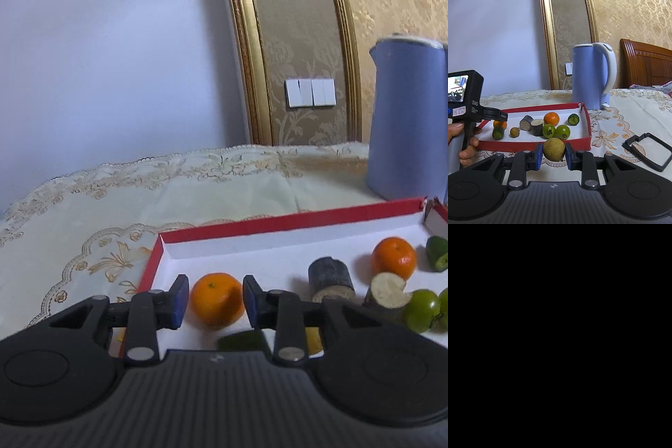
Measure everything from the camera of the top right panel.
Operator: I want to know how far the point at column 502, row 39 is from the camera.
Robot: I'd say 898 mm.
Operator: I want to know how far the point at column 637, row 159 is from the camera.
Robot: I'd say 212 mm.
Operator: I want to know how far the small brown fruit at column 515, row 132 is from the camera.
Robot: I'd say 318 mm.
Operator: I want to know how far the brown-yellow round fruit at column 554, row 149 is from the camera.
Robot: I'd say 124 mm.
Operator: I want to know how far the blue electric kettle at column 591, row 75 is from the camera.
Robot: I'd say 413 mm.
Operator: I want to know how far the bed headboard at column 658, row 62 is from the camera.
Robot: I'd say 903 mm.
